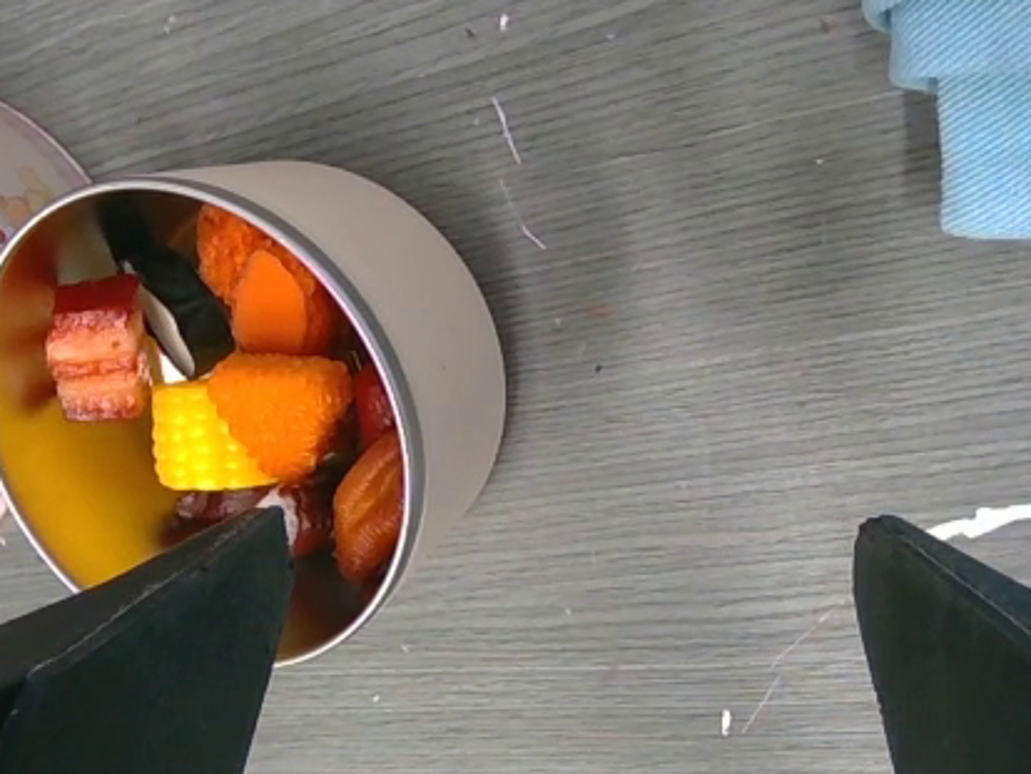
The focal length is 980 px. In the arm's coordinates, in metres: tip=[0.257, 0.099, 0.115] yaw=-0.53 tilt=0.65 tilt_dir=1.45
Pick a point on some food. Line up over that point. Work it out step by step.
Food: pixel (100, 369)
Spot straight below the gripper: (693, 375)
Error right in the image ≈ -0.135 m
Error up in the image ≈ 0.004 m
Image right, in the arm's axes = (cos(yaw), sin(yaw)) = (cos(-0.53), sin(-0.53)) = (0.863, -0.506)
Image up, in the arm's axes = (-sin(yaw), cos(yaw)) = (0.506, 0.863)
Move = error right × image right + error up × image up = -0.135 × (0.863, -0.506) + 0.004 × (0.506, 0.863) = (-0.114, 0.072) m
Goal = tip + move = (0.257, 0.099) + (-0.114, 0.072) = (0.143, 0.171) m
Distance to move = √((-0.114)² + 0.072²) = 0.135 m
Lined up already (within 0.02 m)? 0.135 ≥ 0.02, so no
